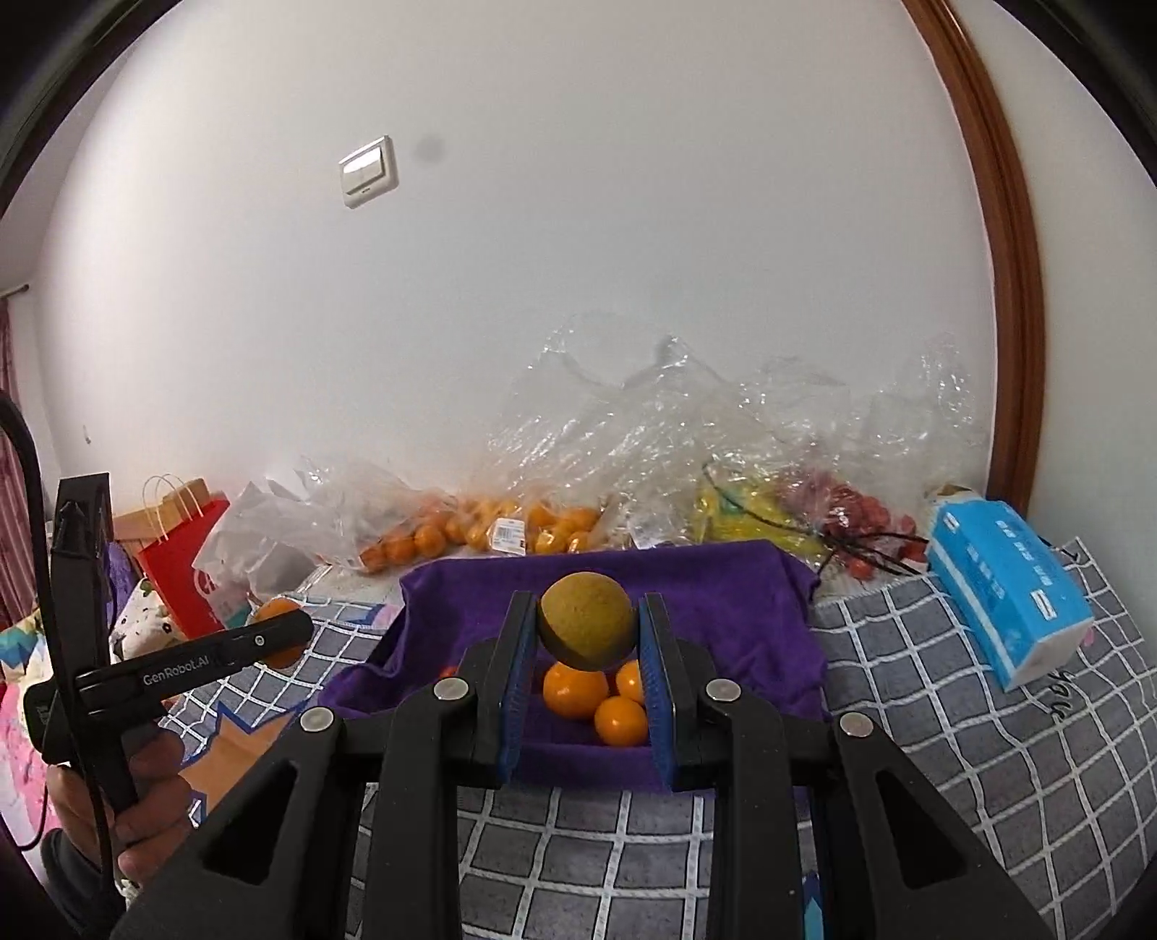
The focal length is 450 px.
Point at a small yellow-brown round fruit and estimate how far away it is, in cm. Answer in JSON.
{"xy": [588, 627], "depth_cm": 10.7}
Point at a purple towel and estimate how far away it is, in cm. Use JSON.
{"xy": [724, 601], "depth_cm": 35.4}
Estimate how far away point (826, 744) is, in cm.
6.1
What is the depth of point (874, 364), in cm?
42.2
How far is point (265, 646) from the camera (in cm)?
16.7
